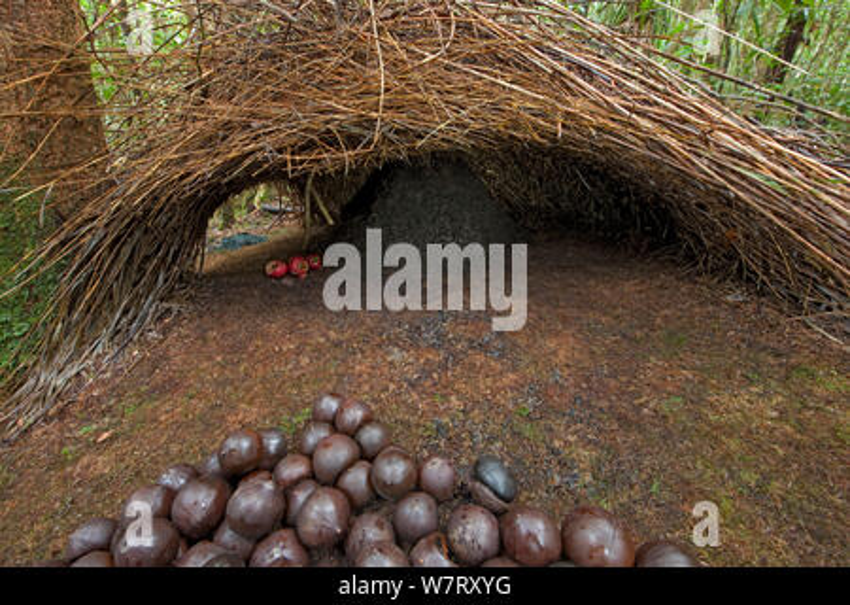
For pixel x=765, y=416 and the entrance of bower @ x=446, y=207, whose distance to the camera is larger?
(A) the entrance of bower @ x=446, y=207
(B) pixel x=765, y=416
(A)
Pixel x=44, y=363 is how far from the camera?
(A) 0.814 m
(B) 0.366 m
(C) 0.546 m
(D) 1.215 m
(C)
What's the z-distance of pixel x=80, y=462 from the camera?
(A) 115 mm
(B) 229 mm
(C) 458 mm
(C)
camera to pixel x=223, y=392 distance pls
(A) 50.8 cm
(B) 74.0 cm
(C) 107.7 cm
(A)
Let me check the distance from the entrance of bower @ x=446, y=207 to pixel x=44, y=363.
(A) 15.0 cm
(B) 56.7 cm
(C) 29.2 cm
(B)
